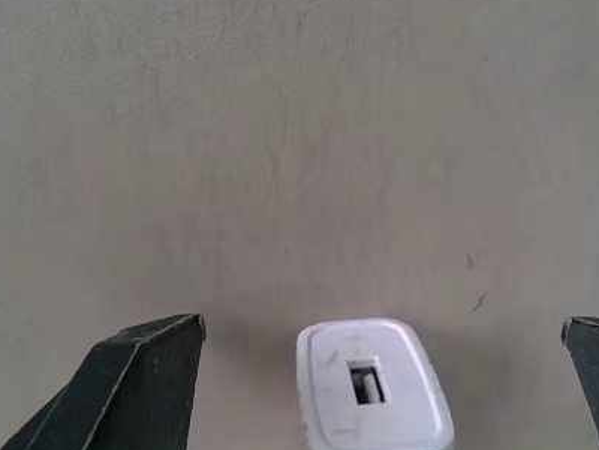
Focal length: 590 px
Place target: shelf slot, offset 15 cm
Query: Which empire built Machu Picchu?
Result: The Inca Empire
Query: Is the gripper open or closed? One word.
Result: Open
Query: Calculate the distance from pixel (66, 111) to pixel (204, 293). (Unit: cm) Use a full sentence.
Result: The direct distance between pixel (66, 111) and pixel (204, 293) works out to 4 cm.
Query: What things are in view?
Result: White plastic block, dark gripper fingers, greyish surface
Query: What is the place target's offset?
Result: 15 cm
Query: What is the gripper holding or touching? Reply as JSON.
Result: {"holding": null, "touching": null}
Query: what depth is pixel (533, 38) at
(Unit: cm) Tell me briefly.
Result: Judging by eye, pixel (533, 38) is 10 cm from the camera.
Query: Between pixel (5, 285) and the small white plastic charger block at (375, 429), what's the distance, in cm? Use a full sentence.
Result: Pixel (5, 285) and the small white plastic charger block at (375, 429) are 7 cm apart.
